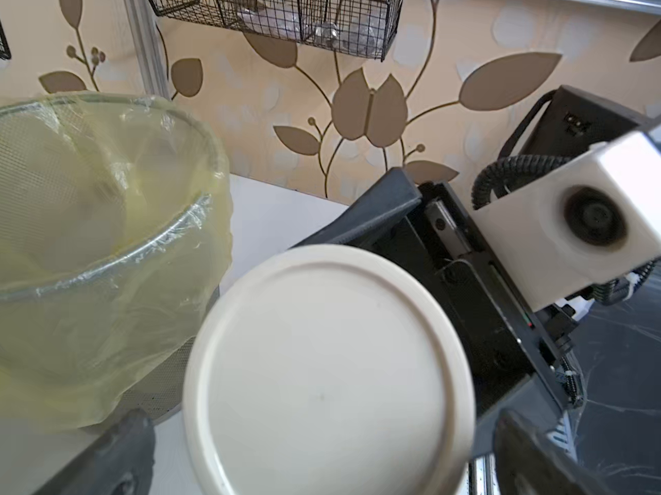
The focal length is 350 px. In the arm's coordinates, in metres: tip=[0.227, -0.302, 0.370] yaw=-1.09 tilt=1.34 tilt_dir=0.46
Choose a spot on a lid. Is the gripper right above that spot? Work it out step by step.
Lid: at (327, 389)
Spot straight below the gripper: (324, 427)
Offset right in the image ≈ 0.001 m
Offset up in the image ≈ 0.008 m
Image right, in the arm's axes = (cos(yaw), sin(yaw)) = (cos(-1.09), sin(-1.09)) = (0.462, -0.887)
Image up, in the arm's axes = (-sin(yaw), cos(yaw)) = (0.887, 0.462)
Move = offset right × image right + offset up × image up = 0.001 × (0.462, -0.887) + 0.008 × (0.887, 0.462) = (0.008, 0.003) m
Goal = tip + move = (0.227, -0.302) + (0.008, 0.003) = (0.235, -0.299) m
Length of the move = √(0.008² + 0.003²) = 0.009 m
Lined up (within 0.02 m)? 0.009 < 0.02, so yes
